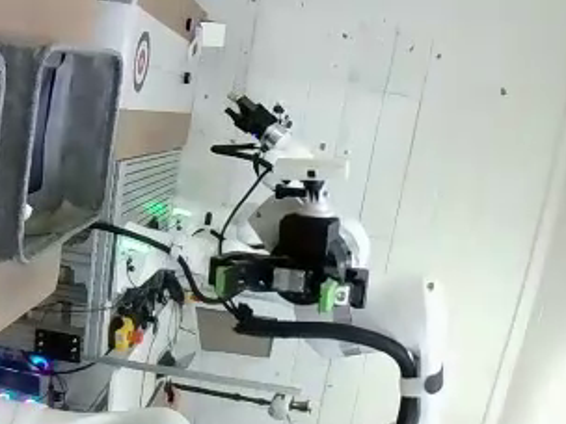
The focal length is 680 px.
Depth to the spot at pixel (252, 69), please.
3.56 m
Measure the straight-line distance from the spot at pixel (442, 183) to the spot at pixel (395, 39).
0.80 m
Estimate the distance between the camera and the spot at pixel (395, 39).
3.46 m
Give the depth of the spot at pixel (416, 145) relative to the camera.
3.56 m
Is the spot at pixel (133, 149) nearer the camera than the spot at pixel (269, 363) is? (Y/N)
Y
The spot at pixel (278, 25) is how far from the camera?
3.50 m
